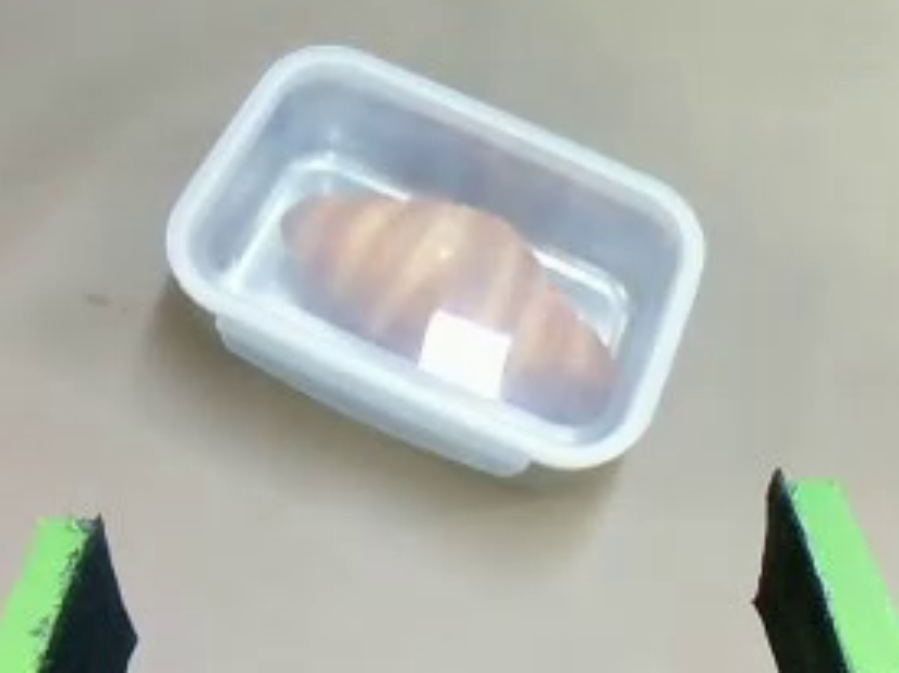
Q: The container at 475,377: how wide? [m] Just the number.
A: 0.136
